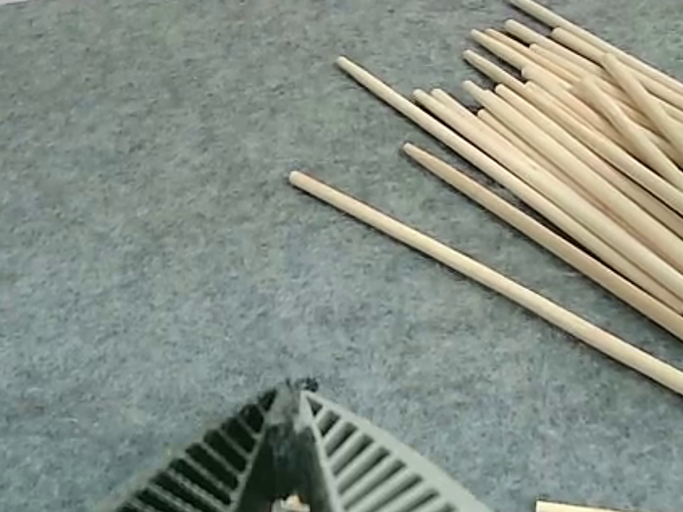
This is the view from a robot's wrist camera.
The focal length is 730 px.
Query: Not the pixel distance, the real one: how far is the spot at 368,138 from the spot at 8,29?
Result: ~25.1 centimetres
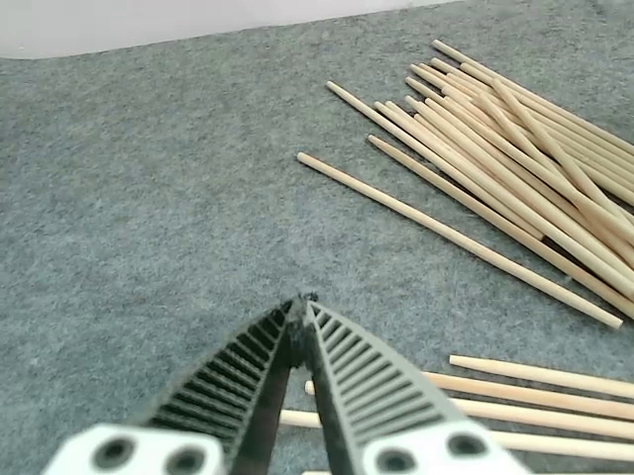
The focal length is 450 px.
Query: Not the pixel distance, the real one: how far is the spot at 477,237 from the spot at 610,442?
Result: ~10.4 centimetres
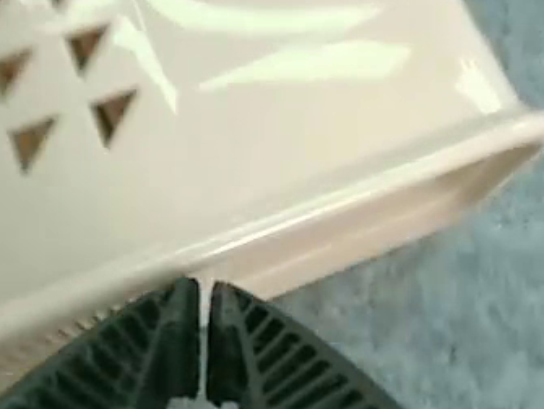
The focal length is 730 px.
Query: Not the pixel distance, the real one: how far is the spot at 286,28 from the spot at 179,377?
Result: ~7.1 centimetres
